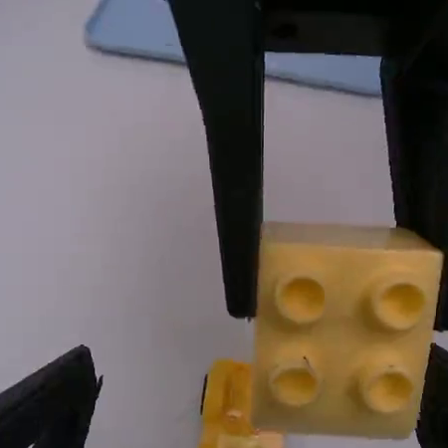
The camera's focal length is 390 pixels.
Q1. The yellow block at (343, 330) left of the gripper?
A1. no

